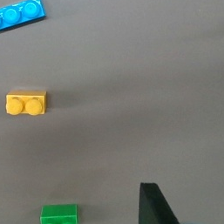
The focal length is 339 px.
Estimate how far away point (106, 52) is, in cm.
57.5
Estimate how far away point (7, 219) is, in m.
0.62
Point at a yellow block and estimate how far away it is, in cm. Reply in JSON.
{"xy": [26, 104], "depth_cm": 54.5}
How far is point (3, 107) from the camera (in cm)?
59.2
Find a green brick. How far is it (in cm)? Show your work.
Location: (60, 220)
Endpoints: (40, 220), (78, 220)
Size in the image = 78 - 40 = 38 px
Physical size ≈ 6.4 cm
Distance from the camera = focal length · physical size / size in the image = 339 · 6.4 / 38 = 57.1 cm
